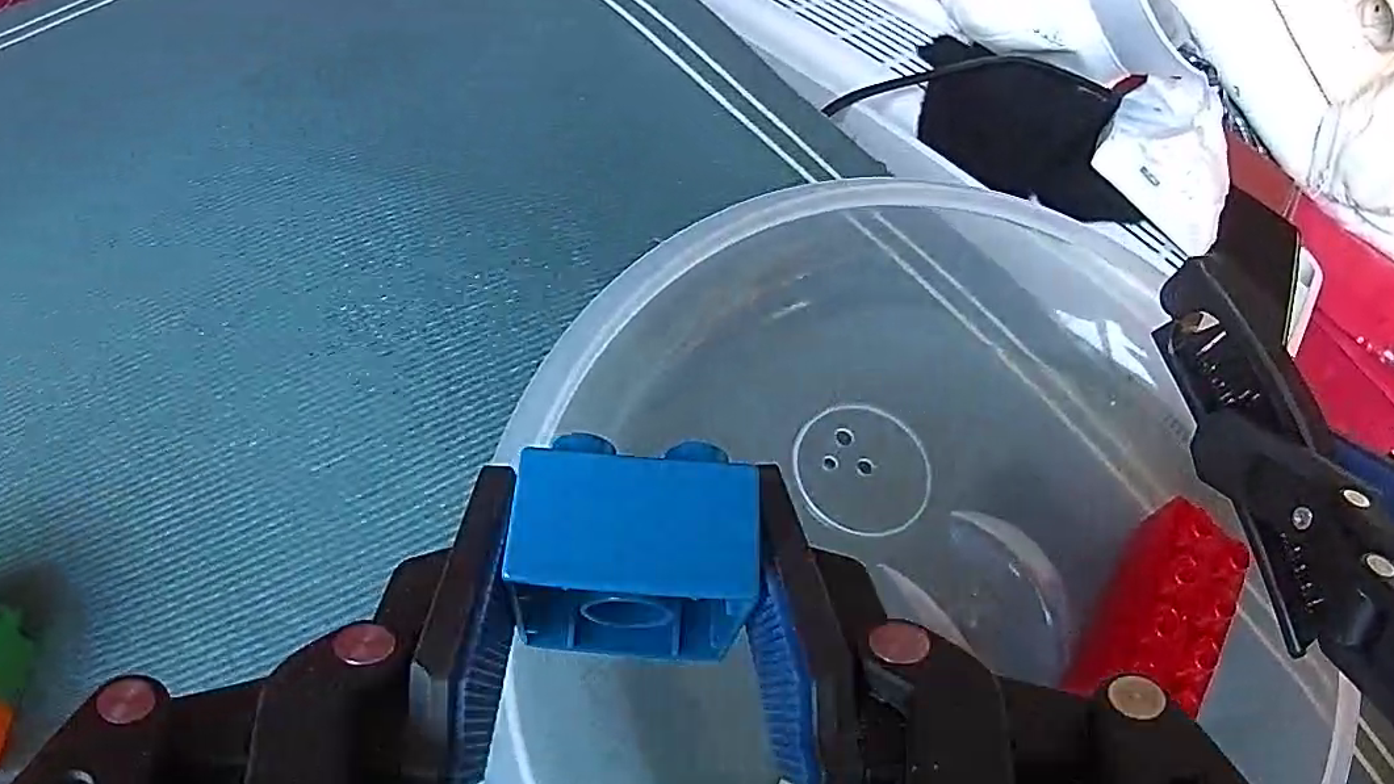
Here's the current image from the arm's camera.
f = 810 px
Before I do anything, I need to know how wide the blue brick at column 623, row 553 is. Roughly is fine. Write numbers in words.
=> thirty-one millimetres
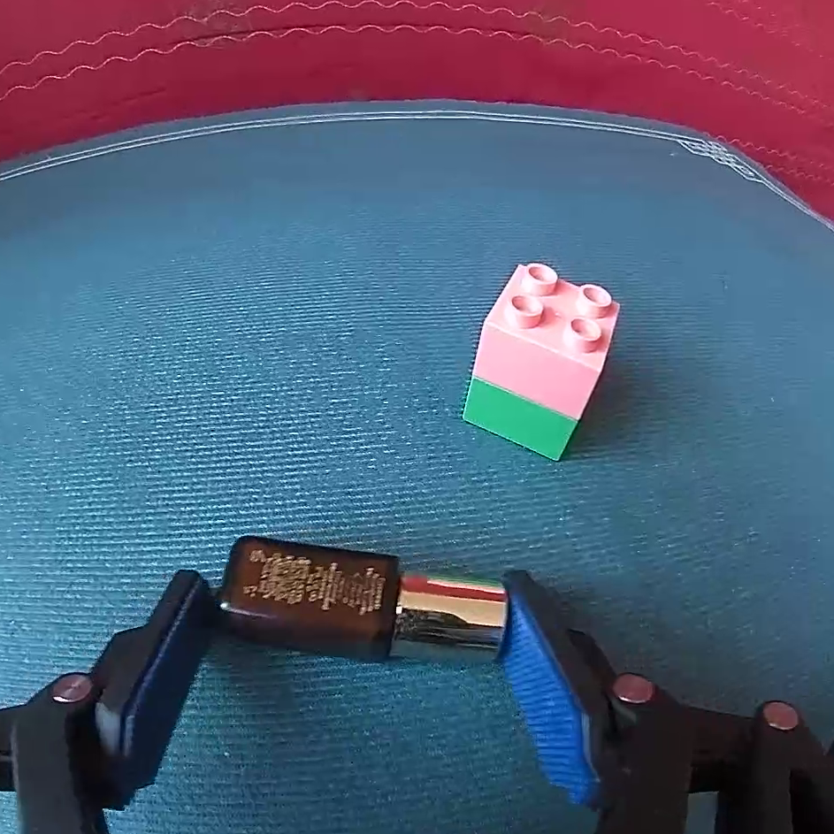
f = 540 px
Before I do anything, I need to know how wide the small bottle at column 334, row 601 is. Roughly is fine. Write numbers in words.
=> twenty-two millimetres
